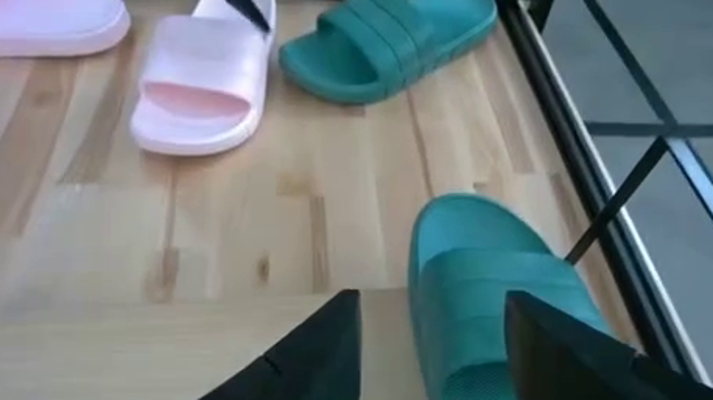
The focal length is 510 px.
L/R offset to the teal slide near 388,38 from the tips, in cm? My estimate is 1.9 cm to the left.
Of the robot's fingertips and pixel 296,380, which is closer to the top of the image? The robot's fingertips are nearer the top of the image than pixel 296,380.
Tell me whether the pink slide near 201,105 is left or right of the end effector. Easy: left.
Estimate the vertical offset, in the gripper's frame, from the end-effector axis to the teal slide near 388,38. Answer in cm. Shift 5.2 cm up.
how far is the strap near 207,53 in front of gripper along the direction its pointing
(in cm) The strap near 207,53: 35.2 cm.
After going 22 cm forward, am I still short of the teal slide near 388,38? Yes
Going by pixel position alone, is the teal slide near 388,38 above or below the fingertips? In the picture, the teal slide near 388,38 is above the fingertips.
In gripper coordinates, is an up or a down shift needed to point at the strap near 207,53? It's up in the gripper's frame.
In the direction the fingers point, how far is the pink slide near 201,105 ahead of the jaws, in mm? Close to 339 mm.
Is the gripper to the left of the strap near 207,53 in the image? No
